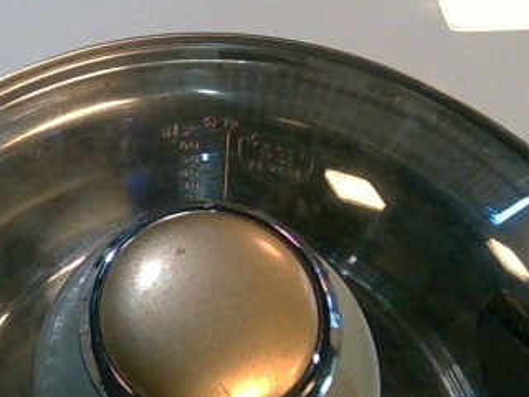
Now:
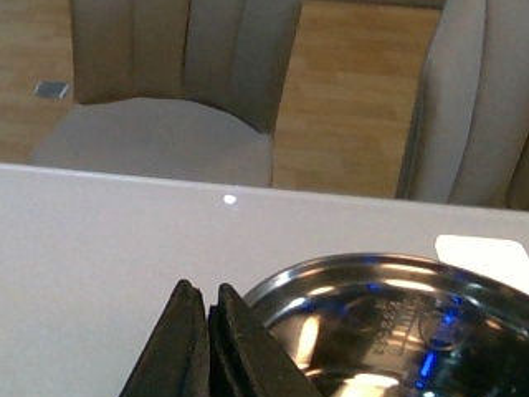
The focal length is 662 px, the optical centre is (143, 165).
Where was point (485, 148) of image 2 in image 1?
out of view
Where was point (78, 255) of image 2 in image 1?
out of view
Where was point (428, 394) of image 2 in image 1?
hidden
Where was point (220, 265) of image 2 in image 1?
hidden
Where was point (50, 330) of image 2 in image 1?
out of view
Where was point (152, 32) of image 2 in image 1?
out of view
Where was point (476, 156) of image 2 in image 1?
out of view
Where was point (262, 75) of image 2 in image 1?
out of view
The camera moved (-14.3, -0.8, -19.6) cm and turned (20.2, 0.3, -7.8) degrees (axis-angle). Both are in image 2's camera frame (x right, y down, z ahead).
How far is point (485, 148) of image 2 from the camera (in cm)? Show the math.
Match in image 1: out of view, so can't triangulate
Depth by eye: about 110.7 cm
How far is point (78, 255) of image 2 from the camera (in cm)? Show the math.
Match in image 1: out of view, so can't triangulate
Depth by eye: about 63.2 cm
